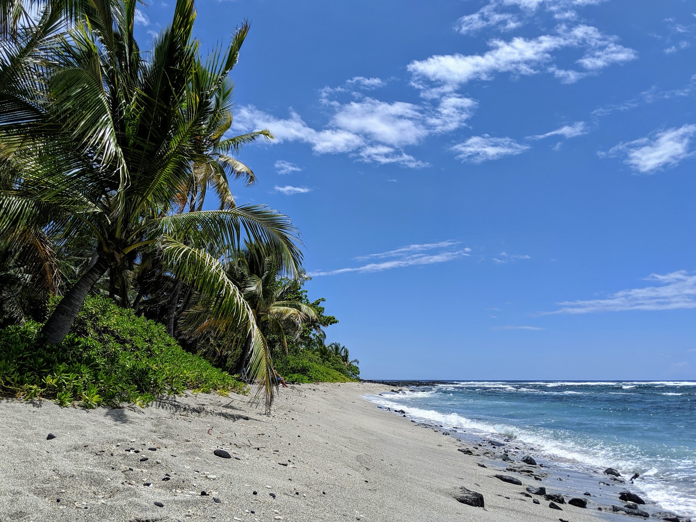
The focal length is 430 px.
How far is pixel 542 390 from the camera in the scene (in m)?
59.8

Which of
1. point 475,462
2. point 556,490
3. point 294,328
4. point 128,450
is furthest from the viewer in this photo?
point 294,328

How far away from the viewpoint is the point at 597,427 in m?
16.9

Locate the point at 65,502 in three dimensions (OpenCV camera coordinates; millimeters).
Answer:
(-2040, 1743, 3123)

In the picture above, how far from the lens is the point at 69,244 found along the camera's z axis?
7.32m

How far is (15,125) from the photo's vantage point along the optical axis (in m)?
6.35

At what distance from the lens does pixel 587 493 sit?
7473mm

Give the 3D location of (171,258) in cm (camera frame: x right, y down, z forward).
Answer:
(-283, -3, 693)

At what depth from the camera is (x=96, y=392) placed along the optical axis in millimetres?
5773

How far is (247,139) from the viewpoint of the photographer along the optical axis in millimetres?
15117

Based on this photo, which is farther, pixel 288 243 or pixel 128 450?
pixel 288 243

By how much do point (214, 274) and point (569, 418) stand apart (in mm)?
19768

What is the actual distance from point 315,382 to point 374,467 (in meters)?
24.2

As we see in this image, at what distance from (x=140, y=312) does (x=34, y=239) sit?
13100 mm

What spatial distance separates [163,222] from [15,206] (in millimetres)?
1977

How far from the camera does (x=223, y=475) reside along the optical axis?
13.9ft

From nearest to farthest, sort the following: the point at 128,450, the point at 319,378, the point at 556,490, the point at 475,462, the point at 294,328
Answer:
the point at 128,450 → the point at 556,490 → the point at 475,462 → the point at 294,328 → the point at 319,378

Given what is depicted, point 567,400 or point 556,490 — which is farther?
point 567,400

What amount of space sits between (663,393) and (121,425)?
61719 millimetres

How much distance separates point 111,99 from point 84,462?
5556 mm

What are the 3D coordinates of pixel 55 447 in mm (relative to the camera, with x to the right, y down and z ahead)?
(-2739, 1743, 4051)

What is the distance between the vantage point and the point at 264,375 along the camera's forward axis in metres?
6.75
